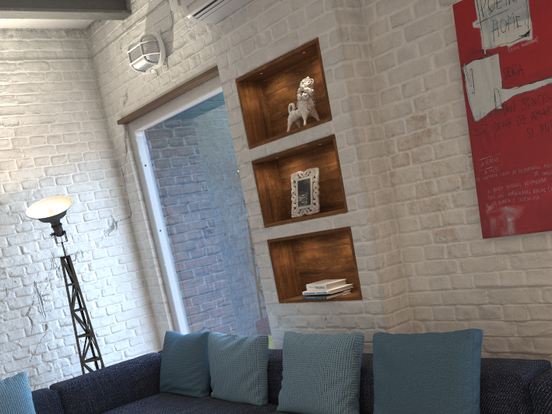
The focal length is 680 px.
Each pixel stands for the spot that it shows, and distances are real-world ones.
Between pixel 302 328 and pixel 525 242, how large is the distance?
139 cm

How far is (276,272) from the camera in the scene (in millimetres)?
3939

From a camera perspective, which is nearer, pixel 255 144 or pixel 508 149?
pixel 508 149

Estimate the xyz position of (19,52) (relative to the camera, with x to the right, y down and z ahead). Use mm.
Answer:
(-1848, -1077, 5258)

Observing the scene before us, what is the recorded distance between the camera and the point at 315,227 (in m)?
3.61

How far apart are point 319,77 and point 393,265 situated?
104 centimetres

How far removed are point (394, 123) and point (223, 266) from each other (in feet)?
6.27

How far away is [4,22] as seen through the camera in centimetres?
512

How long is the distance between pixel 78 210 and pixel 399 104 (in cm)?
293

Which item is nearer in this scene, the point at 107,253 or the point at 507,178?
the point at 507,178

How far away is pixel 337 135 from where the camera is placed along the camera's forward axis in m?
3.41

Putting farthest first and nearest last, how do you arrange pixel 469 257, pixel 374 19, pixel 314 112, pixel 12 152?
pixel 12 152, pixel 314 112, pixel 374 19, pixel 469 257

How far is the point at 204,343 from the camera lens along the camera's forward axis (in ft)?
13.3

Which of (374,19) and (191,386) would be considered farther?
(191,386)

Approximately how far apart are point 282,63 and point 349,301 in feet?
4.14

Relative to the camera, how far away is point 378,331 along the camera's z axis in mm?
3349

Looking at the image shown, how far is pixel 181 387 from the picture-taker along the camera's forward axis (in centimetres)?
407

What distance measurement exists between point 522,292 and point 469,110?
797 millimetres

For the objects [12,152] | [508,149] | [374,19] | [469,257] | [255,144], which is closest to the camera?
[508,149]

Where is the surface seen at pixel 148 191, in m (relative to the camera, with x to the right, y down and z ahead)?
(-0.98, -0.11, 5.36)

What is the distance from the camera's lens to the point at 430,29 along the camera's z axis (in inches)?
124

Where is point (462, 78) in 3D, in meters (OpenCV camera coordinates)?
(0.77, -0.51, 3.01)

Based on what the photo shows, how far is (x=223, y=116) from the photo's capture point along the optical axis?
457cm
